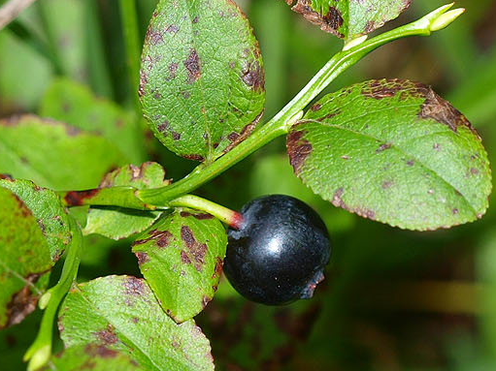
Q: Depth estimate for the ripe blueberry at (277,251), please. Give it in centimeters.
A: The depth is 11.4 cm.
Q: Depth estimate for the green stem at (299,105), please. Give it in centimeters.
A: The depth is 12.1 cm.
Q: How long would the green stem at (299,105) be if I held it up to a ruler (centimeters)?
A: My estimate is 2.6 cm.
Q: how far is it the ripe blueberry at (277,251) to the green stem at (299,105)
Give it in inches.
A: It comes to 0.5 in.
